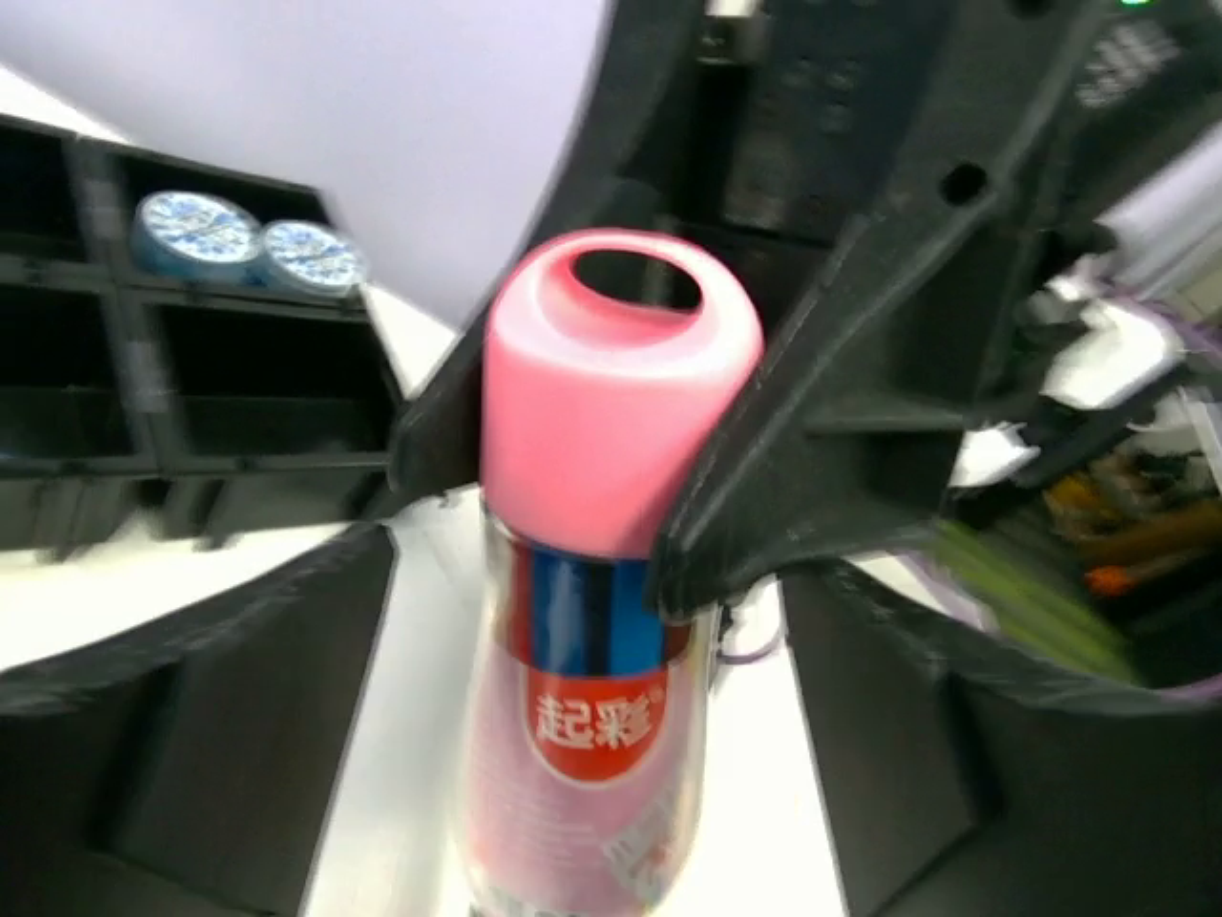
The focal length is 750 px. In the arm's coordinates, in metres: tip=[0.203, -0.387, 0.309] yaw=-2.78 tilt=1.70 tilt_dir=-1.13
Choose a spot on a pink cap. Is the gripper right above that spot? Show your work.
Pink cap: at (608, 392)
Going straight down, the gripper lands at: (580, 549)
Error right in the image: about -0.025 m (measured parallel to the ground, though from here the point appears right of the landing spot)
Error up in the image: about -0.020 m (measured parallel to the ground, though from here the point appears above the landing spot)
Image right, in the arm's axes = (cos(yaw), sin(yaw)) = (cos(-2.78), sin(-2.78)) = (-0.935, -0.354)
Image up, in the arm's axes = (-sin(yaw), cos(yaw)) = (0.354, -0.935)
Move = error right * image right + error up * image up = -0.025 * (-0.935, -0.354) + (-0.020) * (0.354, -0.935) = (0.016, 0.028) m
Target = tip + move = (0.203, -0.387) + (0.016, 0.028) = (0.219, -0.359) m
Distance to move = sqrt(0.016^2 + 0.028^2) = 0.032 m
Lined up (within 0.02 m)? 0.032 >= 0.02, so no
